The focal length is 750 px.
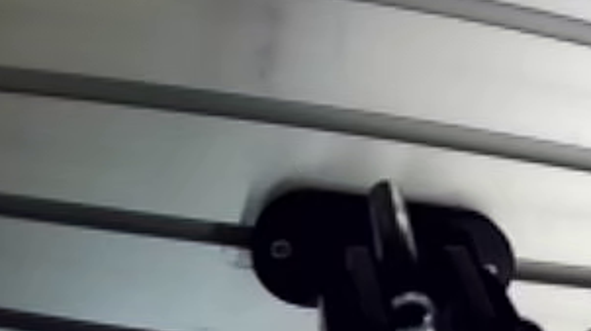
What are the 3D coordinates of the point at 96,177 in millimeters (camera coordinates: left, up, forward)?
(76, -4, 282)

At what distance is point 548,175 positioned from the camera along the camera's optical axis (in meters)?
0.29

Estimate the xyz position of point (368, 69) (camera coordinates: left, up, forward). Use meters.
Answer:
(-0.027, 0.036, 0.277)

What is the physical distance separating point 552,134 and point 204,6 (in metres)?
0.14

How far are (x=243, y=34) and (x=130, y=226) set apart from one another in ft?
0.29

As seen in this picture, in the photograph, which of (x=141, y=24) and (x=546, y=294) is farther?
(x=546, y=294)

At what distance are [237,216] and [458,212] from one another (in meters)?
0.09

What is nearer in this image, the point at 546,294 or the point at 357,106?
the point at 357,106

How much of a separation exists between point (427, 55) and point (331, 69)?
0.120ft

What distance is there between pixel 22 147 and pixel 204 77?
0.250 ft

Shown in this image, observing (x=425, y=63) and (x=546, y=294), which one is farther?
(x=546, y=294)

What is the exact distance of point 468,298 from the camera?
151 millimetres

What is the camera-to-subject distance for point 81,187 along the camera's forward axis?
282 millimetres

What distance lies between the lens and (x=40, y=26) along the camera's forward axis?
0.27 m

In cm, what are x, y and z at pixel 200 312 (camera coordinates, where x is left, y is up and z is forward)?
(3.8, -5.9, 29.6)

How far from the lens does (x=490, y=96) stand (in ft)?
0.92

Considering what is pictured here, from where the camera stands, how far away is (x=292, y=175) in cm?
28.5

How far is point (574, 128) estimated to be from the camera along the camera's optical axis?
286mm

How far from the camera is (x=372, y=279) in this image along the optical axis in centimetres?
16.0

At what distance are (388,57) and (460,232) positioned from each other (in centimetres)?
7.2

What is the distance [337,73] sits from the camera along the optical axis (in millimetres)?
277
